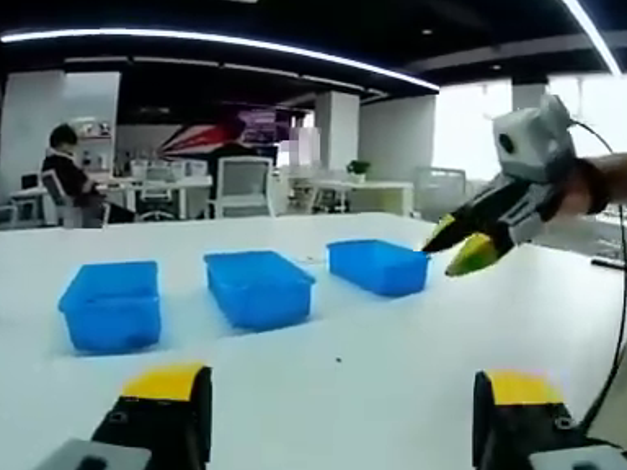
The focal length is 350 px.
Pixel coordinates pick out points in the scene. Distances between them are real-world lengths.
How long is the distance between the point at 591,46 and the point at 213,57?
4.987m

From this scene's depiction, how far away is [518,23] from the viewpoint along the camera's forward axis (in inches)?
102.92

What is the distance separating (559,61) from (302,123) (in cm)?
395.3

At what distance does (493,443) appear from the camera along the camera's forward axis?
70 millimetres

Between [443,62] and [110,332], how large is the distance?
4.756 meters

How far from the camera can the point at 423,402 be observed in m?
0.267

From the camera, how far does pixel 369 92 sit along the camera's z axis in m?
5.209

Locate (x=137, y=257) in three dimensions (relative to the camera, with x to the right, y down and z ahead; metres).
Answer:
(-0.379, 0.051, 0.674)

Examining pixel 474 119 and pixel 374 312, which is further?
pixel 474 119

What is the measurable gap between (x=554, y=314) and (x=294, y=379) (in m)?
0.405

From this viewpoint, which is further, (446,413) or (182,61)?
(182,61)

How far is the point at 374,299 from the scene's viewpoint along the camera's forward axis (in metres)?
0.514

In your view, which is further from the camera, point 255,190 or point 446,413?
point 255,190

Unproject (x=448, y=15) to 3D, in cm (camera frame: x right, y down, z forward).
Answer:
(133.5, -220.7, 276.0)

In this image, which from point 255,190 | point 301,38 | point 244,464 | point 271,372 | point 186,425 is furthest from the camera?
point 301,38

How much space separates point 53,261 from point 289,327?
0.549 metres

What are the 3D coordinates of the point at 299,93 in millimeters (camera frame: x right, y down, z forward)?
(-245, -2291, 5281)

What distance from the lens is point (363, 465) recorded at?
0.650ft

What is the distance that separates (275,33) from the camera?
11.363ft

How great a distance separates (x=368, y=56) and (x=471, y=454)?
4.777m

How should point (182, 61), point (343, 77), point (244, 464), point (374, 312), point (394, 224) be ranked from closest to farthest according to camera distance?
point (244, 464), point (374, 312), point (394, 224), point (182, 61), point (343, 77)

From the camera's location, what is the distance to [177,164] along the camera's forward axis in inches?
190.63

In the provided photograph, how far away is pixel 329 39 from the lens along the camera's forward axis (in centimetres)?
366.6
